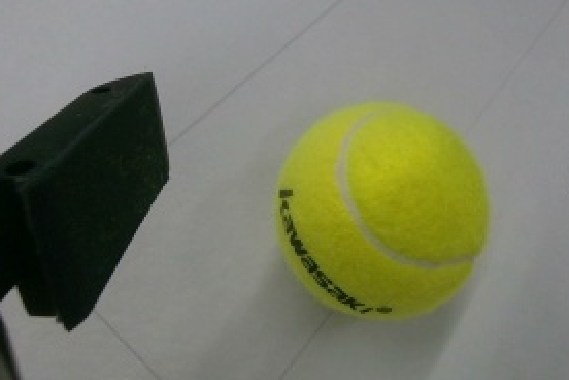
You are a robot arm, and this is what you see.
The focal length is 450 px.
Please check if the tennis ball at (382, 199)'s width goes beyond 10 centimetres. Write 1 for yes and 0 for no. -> 0
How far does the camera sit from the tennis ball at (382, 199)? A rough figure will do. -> The camera is 4 inches from the tennis ball at (382, 199).
